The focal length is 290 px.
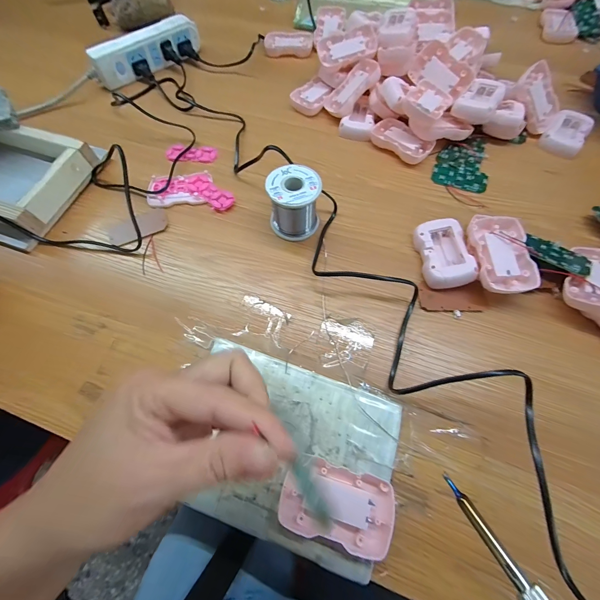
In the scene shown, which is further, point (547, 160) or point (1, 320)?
point (547, 160)

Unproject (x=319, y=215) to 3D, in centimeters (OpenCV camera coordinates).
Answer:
(2.5, -11.0, 37.8)

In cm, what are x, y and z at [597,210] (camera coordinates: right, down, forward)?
(37.1, -11.1, 36.3)

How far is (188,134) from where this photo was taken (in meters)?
0.442

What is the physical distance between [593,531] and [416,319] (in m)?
0.222

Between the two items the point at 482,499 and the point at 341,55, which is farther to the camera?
the point at 341,55

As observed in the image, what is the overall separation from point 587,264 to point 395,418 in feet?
0.906

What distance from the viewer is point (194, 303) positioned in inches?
13.17

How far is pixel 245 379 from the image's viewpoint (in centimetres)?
15.6

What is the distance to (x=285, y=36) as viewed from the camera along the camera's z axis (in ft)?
1.814

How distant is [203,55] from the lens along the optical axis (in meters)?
0.545

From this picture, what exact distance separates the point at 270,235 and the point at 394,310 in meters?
0.178

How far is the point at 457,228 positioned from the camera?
0.340 meters

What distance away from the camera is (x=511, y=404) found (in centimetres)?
28.0

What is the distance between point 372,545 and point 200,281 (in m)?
0.301

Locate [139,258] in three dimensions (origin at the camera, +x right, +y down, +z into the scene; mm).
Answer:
(-199, -52, 362)

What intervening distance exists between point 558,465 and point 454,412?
4.18 inches

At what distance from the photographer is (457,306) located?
32.7 centimetres

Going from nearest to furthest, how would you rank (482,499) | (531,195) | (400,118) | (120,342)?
(482,499) < (120,342) < (531,195) < (400,118)

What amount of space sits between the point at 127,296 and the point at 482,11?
87.9cm

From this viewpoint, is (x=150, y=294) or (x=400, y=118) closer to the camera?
(x=150, y=294)

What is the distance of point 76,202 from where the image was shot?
0.404m

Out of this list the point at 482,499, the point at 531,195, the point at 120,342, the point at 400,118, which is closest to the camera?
the point at 482,499
